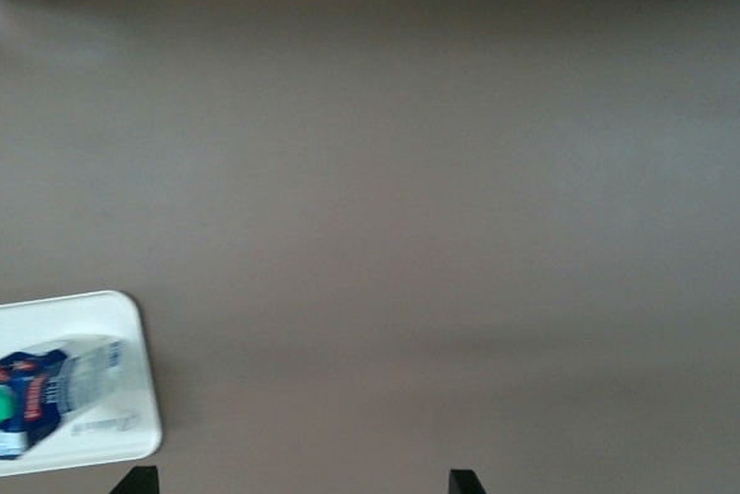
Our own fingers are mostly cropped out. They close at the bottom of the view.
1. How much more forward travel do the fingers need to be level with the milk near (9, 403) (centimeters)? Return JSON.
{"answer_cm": 26.8}
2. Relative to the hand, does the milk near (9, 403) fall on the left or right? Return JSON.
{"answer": "left"}
